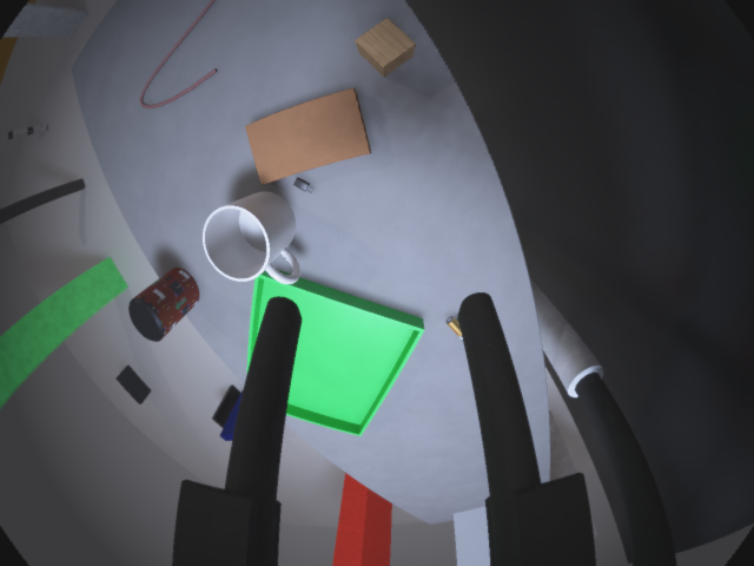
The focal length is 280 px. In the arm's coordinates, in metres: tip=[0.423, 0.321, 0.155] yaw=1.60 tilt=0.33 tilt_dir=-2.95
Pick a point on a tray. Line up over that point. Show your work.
Tray: pixel (338, 351)
Spot straight below the gripper: (388, 203)
Offset right in the image: about -0.079 m
Offset up in the image: about -0.226 m
Image right, in the arm's axes = (cos(yaw), sin(yaw)) = (cos(1.60), sin(1.60)) = (-0.029, 1.000)
Image up, in the arm's axes = (-sin(yaw), cos(yaw)) = (-1.000, -0.029)
Move = offset right * image right + offset up * image up = -0.079 * (-0.029, 1.000) + (-0.226) * (-1.000, -0.029) = (0.228, -0.072) m
New position = tip + move = (0.423, 0.321) + (0.228, -0.072) = (0.651, 0.249) m
Distance to move = sqrt(0.228^2 + (-0.072)^2) = 0.239 m
Lined up already (within 0.02 m)? 0.239 >= 0.02, so no
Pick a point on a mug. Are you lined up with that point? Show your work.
Mug: pixel (245, 238)
Spot straight below the gripper: (388, 203)
Offset right in the image: about -0.193 m
Offset up in the image: about -0.037 m
Image right, in the arm's axes = (cos(yaw), sin(yaw)) = (cos(1.60), sin(1.60)) = (-0.029, 1.000)
Image up, in the arm's axes = (-sin(yaw), cos(yaw)) = (-1.000, -0.029)
Move = offset right * image right + offset up * image up = -0.193 * (-0.029, 1.000) + (-0.037) * (-1.000, -0.029) = (0.043, -0.192) m
New position = tip + move = (0.423, 0.321) + (0.043, -0.192) = (0.466, 0.129) m
Distance to move = sqrt(0.043^2 + (-0.192)^2) = 0.197 m
Lined up (within 0.02 m)? 0.197 >= 0.02, so no
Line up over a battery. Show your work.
Battery: pixel (454, 326)
Spot straight below the gripper: (388, 203)
Offset right in the image: about 0.092 m
Offset up in the image: about -0.166 m
Image right, in the arm's axes = (cos(yaw), sin(yaw)) = (cos(1.60), sin(1.60)) = (-0.029, 1.000)
Image up, in the arm's axes = (-sin(yaw), cos(yaw)) = (-1.000, -0.029)
Move = offset right * image right + offset up * image up = 0.092 * (-0.029, 1.000) + (-0.166) * (-1.000, -0.029) = (0.163, 0.097) m
New position = tip + move = (0.423, 0.321) + (0.163, 0.097) = (0.586, 0.418) m
Distance to move = sqrt(0.163^2 + 0.097^2) = 0.190 m
Lined up already (within 0.02 m)? 0.190 >= 0.02, so no
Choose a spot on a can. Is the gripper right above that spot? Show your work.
Can: pixel (164, 303)
Spot straight below the gripper: (388, 203)
Offset right in the image: about -0.309 m
Offset up in the image: about -0.098 m
Image right, in the arm's axes = (cos(yaw), sin(yaw)) = (cos(1.60), sin(1.60)) = (-0.029, 1.000)
Image up, in the arm's axes = (-sin(yaw), cos(yaw)) = (-1.000, -0.029)
Move = offset right * image right + offset up * image up = -0.309 * (-0.029, 1.000) + (-0.098) * (-1.000, -0.029) = (0.107, -0.306) m
New position = tip + move = (0.423, 0.321) + (0.107, -0.306) = (0.530, 0.015) m
Distance to move = sqrt(0.107^2 + (-0.306)^2) = 0.324 m
Lined up (within 0.02 m)? 0.324 >= 0.02, so no
